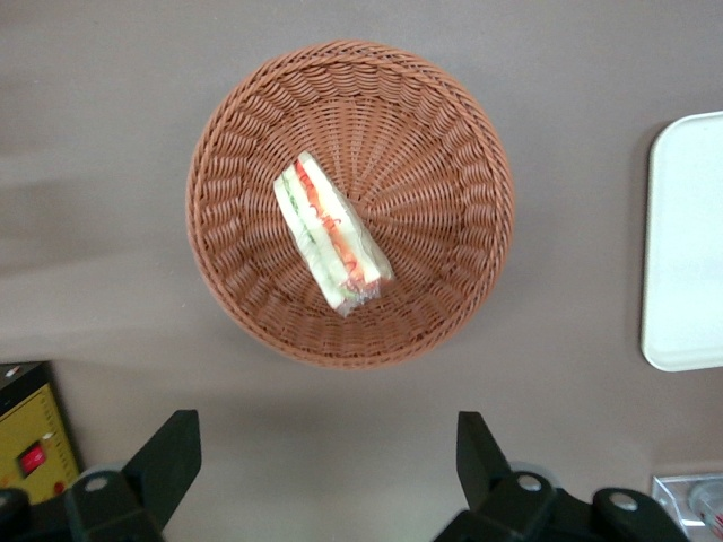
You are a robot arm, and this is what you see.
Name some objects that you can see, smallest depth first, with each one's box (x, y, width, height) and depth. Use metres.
- wrapped sandwich: [273, 152, 120, 164], 0.349 m
- brown wicker basket: [188, 41, 326, 328], 0.418 m
- white plastic tray: [642, 112, 81, 259], 0.470 m
- yellow black box: [0, 361, 81, 143], 0.478 m

